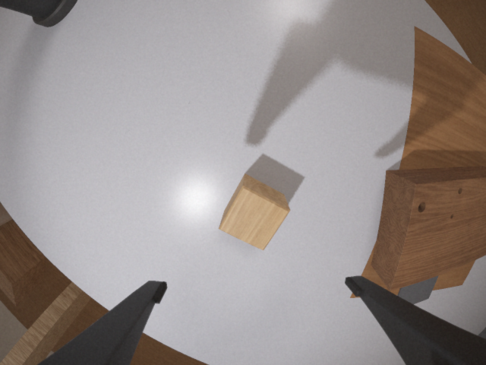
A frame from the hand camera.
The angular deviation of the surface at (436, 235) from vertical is 90°.
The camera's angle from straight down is 16°.
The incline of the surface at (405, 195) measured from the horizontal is 90°.
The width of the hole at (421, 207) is 0.010 meters.
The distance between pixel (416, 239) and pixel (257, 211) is 0.157 meters.
